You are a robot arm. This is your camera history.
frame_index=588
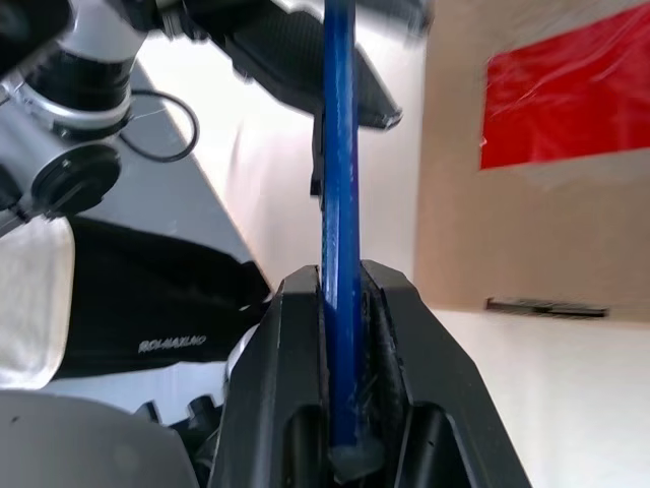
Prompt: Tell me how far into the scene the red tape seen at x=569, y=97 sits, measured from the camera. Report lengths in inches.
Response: about 6.1 inches

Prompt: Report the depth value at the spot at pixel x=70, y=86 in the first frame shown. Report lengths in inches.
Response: about 8.5 inches

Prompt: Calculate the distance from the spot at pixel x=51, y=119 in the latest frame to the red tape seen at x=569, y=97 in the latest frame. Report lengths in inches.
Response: about 10.4 inches

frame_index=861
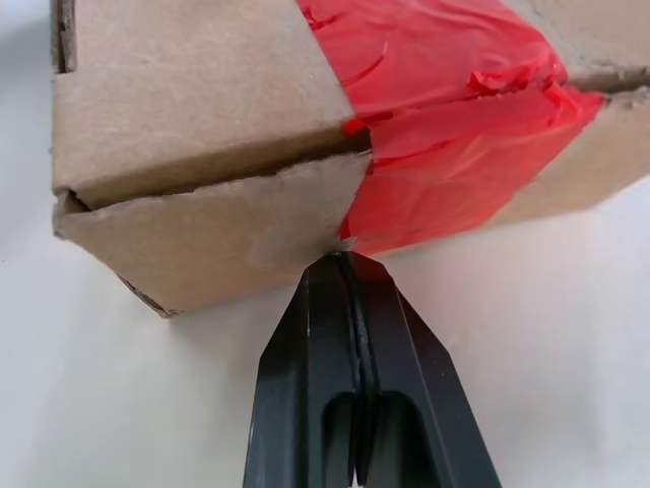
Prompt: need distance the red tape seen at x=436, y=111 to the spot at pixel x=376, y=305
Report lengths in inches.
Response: about 1.3 inches

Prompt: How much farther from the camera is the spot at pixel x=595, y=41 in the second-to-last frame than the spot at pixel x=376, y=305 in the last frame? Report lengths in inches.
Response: 3.3 inches

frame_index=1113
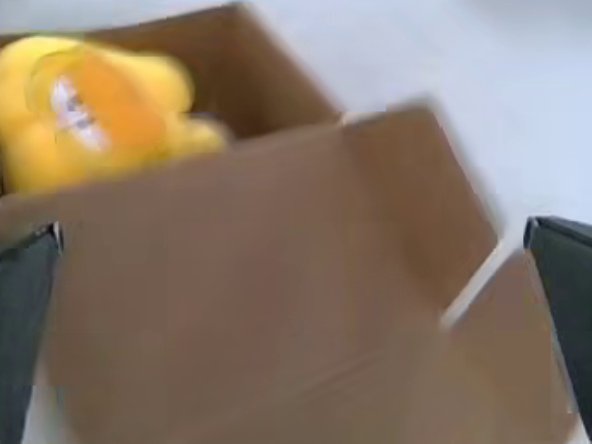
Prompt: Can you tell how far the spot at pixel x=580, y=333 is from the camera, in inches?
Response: about 3.6 inches

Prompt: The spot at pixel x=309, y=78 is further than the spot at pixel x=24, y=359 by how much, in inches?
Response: about 8.6 inches

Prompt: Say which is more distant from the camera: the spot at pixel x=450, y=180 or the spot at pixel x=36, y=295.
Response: the spot at pixel x=450, y=180

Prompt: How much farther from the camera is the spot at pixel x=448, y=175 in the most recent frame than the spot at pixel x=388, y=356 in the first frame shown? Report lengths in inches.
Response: 7.7 inches

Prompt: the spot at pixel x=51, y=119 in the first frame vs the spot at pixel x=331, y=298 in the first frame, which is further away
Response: the spot at pixel x=51, y=119 in the first frame

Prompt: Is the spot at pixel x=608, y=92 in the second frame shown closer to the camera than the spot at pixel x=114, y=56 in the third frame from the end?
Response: yes

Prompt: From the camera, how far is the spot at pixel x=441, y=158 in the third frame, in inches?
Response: about 10.3 inches

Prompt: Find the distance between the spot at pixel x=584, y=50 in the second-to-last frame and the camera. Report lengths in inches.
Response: about 2.9 inches

